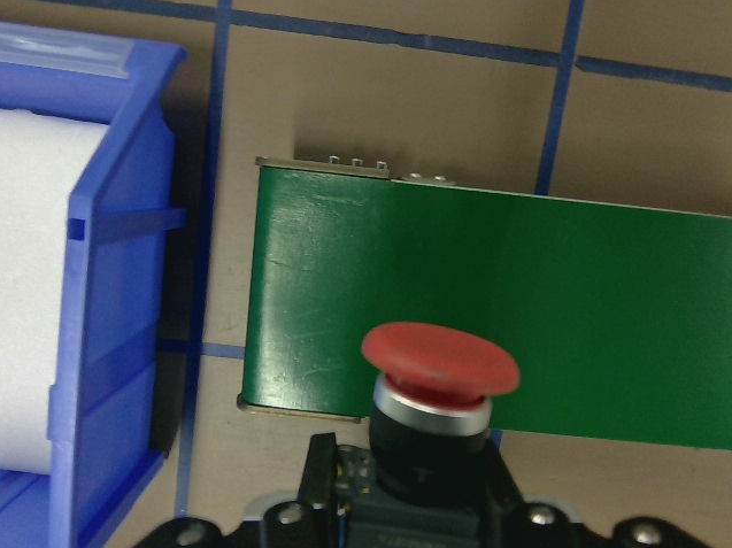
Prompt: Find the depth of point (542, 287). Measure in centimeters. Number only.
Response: 33.1

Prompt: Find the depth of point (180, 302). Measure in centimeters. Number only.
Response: 40.1

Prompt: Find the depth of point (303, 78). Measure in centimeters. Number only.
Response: 37.6

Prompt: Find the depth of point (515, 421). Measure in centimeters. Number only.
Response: 34.3

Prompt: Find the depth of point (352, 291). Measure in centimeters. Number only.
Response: 33.1

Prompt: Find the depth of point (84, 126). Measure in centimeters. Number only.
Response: 35.3

